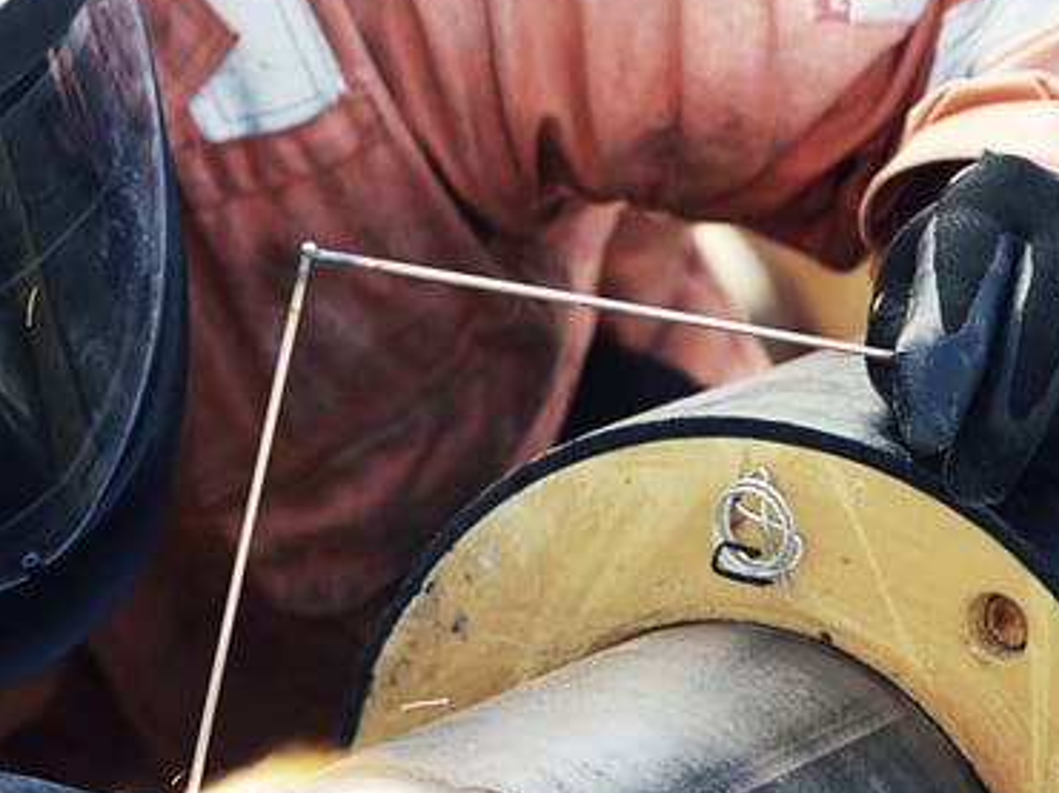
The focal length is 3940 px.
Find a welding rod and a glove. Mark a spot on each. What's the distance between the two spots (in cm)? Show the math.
Welding rod: at (588, 299), depth ≈ 131.3 cm
Glove: at (1034, 333), depth ≈ 120.1 cm
Gap across the image ≈ 13.1 cm
Depth gap = 131.3 − 120.1 = 11.2 cm
Straight-line distance = √(gap across the image² + depth gap²) = √(13.1² + 11.2²) = 17.2 cm
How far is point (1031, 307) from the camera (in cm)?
121.3
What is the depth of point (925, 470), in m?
1.189
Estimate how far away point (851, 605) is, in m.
1.215
